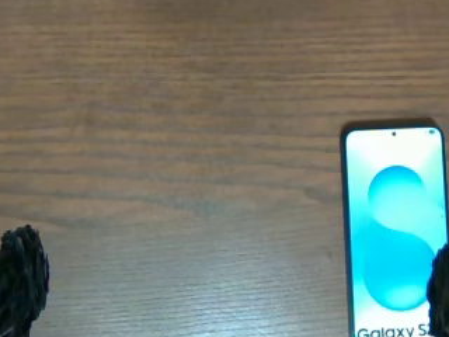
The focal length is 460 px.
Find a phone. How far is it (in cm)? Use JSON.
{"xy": [393, 150], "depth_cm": 32.5}
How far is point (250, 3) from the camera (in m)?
0.330
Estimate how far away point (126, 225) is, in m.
0.311
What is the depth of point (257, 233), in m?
0.320
